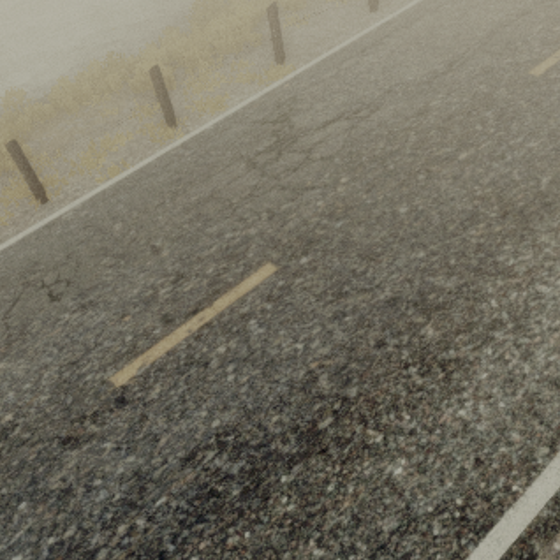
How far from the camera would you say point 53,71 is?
1388 cm

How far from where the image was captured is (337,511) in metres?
4.40

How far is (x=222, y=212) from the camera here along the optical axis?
7612 mm

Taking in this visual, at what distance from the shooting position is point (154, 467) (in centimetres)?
493

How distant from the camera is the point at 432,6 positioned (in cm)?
1141

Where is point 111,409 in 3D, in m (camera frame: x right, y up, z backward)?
(-1.67, -1.31, -5.48)

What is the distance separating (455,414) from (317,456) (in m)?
1.27

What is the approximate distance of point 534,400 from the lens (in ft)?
16.0

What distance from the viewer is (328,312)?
5.95 m

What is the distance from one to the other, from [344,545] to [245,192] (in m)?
4.96

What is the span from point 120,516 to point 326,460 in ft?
6.03

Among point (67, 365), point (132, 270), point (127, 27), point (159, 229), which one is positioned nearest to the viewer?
point (67, 365)

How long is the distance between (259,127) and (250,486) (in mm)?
6109

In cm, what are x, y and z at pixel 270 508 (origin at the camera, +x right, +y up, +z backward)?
(-8, -191, -449)

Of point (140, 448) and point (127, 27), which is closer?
point (140, 448)

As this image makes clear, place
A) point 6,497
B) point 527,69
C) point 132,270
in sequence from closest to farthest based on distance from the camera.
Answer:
point 6,497 < point 132,270 < point 527,69

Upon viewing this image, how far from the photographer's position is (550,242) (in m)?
6.20

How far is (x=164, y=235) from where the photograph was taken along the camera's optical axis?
749 centimetres

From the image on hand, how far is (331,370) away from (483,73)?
5976mm

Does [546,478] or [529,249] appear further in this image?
[529,249]

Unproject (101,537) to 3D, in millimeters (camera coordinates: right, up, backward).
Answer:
(-1505, -2184, -4515)

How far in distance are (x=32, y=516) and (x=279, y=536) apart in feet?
7.30
